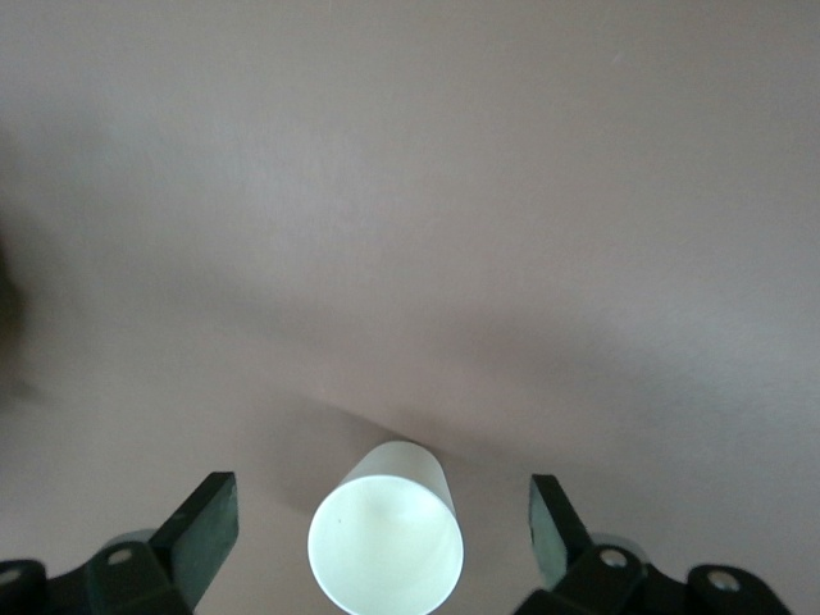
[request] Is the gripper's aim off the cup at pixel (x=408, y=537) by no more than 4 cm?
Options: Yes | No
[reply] No
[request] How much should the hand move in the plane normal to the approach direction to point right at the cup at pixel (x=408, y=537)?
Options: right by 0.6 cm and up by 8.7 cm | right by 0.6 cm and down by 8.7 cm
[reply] right by 0.6 cm and down by 8.7 cm
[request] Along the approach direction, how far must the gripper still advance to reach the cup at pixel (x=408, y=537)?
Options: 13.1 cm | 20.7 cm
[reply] 13.1 cm
